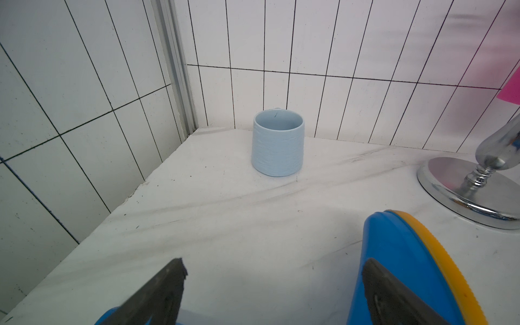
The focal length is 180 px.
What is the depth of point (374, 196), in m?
0.294
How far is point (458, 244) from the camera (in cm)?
23.5
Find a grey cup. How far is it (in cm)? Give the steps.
Position in the image: (282, 158)
Edge pixels: (252, 141), (303, 143)
Span in the image = √((303 − 252)² + (143 − 141)²) = 51 px
True span ≈ 9.2 cm
Depth = focal length × true span / span in the image = 180 × 9.2 / 51 = 32.5 cm
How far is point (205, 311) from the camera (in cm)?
17.1
